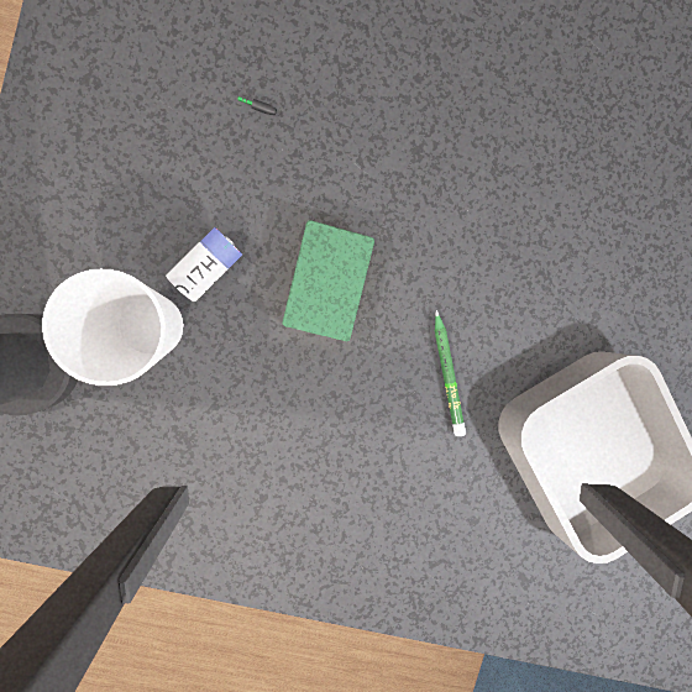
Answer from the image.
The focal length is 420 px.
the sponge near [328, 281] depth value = 376 mm
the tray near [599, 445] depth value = 444 mm
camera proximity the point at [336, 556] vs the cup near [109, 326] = the cup near [109, 326]
